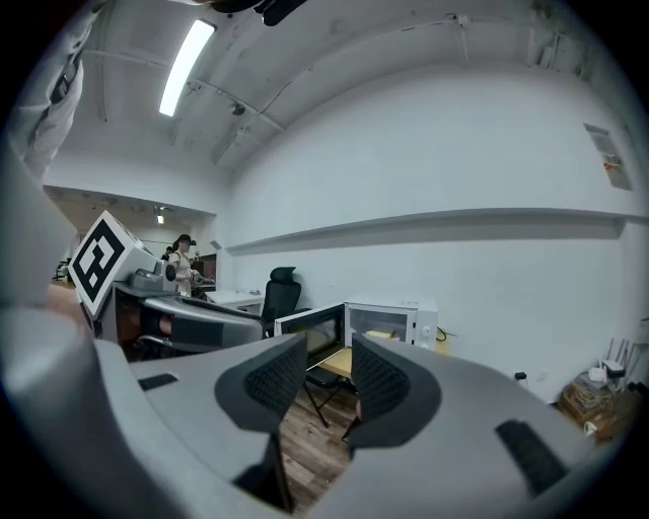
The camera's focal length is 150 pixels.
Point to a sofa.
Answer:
I don't see a sofa.
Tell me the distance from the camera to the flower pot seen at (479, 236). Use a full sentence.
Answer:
I can't tell, because I don't see any flower pot.
